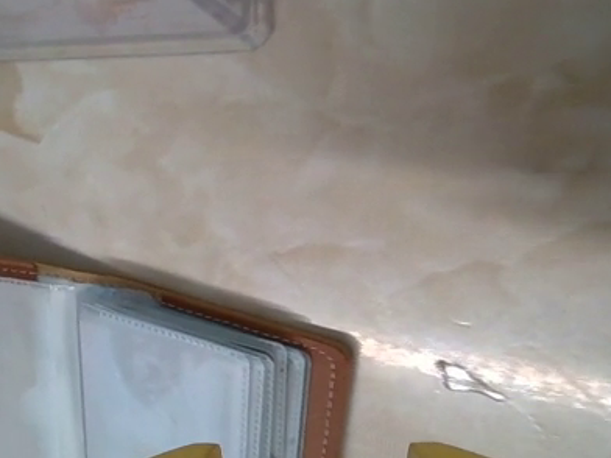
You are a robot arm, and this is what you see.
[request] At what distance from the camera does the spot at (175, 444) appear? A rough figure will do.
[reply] Around 7 in.
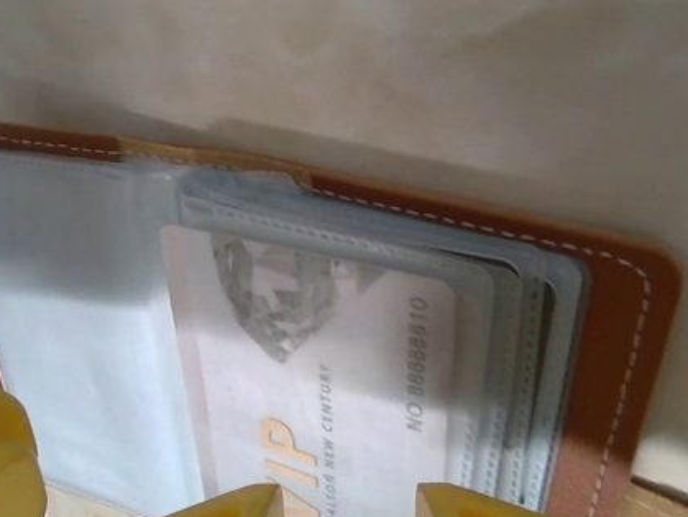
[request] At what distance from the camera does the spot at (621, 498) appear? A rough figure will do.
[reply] Around 4 in.
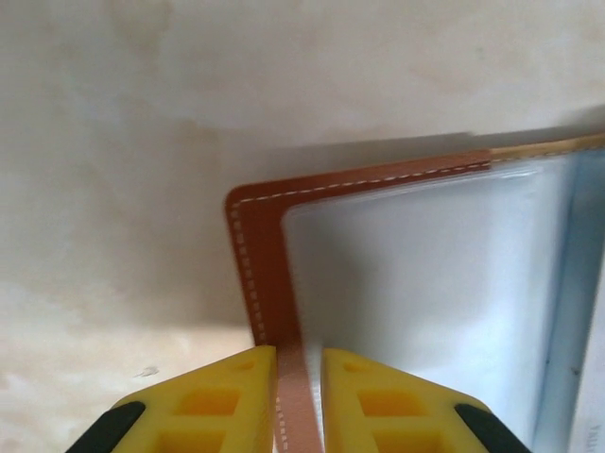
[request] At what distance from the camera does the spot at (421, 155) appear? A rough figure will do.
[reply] Around 3 in.
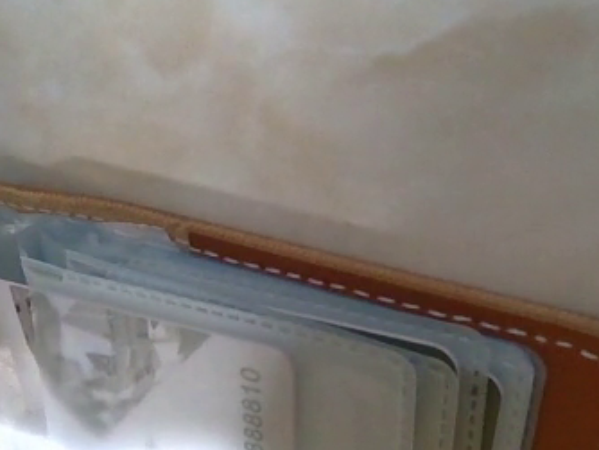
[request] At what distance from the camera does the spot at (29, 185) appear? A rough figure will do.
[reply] Around 4 in.
